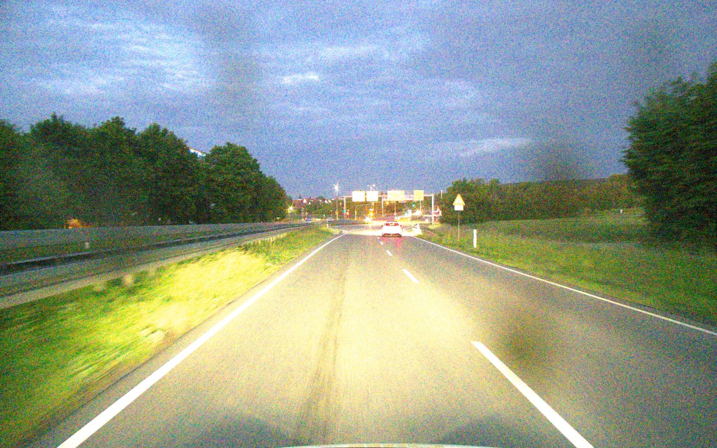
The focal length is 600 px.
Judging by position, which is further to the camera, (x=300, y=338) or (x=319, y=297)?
(x=319, y=297)

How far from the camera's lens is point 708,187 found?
21383mm

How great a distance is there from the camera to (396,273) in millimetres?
17725

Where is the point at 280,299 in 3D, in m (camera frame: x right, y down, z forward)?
(-1.64, 1.48, 11.82)

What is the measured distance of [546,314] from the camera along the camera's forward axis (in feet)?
33.3

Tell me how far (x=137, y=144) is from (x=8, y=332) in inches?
2920

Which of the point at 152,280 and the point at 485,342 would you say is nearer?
the point at 485,342

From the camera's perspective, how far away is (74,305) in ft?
24.5

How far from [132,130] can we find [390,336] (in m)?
74.8

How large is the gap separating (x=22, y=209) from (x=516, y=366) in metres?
45.6

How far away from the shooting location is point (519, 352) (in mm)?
7135

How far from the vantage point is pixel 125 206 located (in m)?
63.1

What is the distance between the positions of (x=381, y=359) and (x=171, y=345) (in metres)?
2.65

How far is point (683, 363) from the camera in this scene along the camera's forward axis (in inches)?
261

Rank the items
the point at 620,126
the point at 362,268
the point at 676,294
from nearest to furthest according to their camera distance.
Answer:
the point at 676,294 < the point at 362,268 < the point at 620,126

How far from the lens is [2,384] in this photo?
4730mm

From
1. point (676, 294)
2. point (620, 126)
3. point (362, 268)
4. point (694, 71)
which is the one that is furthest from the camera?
point (620, 126)

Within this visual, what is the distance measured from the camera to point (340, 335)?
8.09 metres

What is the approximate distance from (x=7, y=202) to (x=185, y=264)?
121 ft

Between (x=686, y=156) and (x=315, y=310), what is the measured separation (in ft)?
59.5

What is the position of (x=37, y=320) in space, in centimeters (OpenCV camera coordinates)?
(-387, 113, 714)

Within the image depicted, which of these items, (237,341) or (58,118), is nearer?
(237,341)

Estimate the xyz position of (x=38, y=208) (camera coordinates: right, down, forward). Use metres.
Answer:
(-23.90, -0.87, 44.24)
